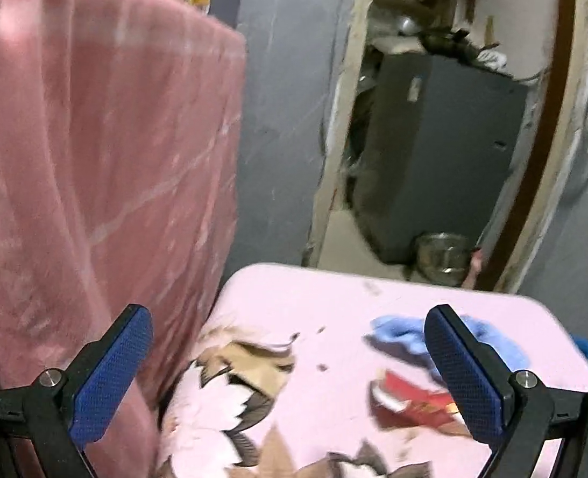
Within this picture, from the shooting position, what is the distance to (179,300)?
334 mm

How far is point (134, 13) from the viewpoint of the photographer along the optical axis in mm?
119

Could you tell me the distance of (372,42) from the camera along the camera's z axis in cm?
154.2

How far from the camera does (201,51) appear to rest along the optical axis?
0.801 feet

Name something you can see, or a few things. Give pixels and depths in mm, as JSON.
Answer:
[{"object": "wrapper", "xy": [412, 403], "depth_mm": 217}, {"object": "cloth", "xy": [401, 335], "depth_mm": 278}]

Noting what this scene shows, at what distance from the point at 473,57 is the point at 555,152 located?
22.36 inches

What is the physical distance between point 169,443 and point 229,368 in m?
0.08

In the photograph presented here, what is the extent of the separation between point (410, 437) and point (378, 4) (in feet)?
6.67

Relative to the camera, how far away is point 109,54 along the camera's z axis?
111mm

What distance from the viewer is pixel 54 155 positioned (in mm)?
85

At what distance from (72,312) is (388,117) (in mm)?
1393

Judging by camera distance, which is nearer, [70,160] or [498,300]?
[70,160]

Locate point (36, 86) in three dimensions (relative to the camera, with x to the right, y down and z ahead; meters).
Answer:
(-0.068, -0.038, 0.060)

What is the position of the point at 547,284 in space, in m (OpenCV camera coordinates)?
(0.863, 0.173, 0.873)

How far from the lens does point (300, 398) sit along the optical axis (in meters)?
0.23

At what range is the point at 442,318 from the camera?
9.8cm

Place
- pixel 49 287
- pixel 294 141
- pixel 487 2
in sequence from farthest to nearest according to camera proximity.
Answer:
pixel 487 2 → pixel 294 141 → pixel 49 287

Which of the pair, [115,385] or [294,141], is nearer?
[115,385]
